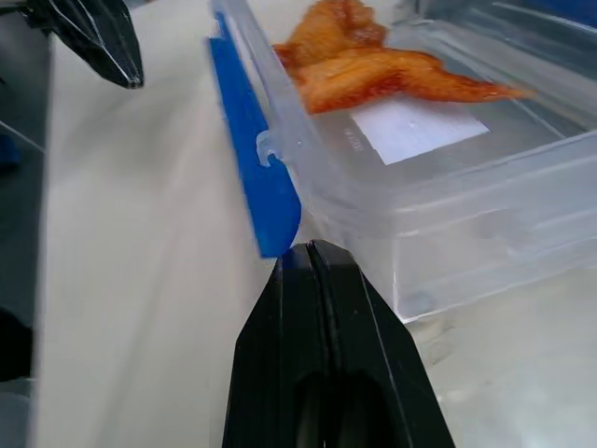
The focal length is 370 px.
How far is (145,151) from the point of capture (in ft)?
0.840

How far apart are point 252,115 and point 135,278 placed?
0.108 metres

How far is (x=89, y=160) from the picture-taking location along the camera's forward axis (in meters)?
0.266

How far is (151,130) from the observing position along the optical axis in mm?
273

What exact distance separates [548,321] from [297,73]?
16.1cm

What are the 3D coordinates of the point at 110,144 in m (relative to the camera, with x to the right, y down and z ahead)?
(-0.136, -0.058, 0.274)

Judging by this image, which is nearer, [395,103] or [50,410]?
[50,410]

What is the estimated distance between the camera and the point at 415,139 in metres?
0.172

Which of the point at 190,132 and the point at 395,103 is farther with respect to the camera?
the point at 190,132

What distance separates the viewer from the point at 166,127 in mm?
271

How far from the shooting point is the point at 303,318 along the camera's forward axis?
64 mm

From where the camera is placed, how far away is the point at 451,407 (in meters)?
0.118

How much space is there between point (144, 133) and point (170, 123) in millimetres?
21

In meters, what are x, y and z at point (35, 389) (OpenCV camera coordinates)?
(-0.111, 0.072, 0.157)

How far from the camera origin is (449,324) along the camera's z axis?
5.25 inches

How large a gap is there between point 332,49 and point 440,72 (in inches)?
2.32

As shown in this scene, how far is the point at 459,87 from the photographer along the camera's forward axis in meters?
0.170

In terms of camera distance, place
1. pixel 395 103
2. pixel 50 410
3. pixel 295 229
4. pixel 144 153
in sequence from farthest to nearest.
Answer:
pixel 144 153
pixel 395 103
pixel 50 410
pixel 295 229

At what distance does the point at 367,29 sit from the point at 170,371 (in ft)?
0.668

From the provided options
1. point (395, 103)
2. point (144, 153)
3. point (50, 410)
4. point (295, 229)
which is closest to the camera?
point (295, 229)

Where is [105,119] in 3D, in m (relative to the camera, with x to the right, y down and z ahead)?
(-0.153, -0.083, 0.300)

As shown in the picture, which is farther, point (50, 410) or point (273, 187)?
point (50, 410)
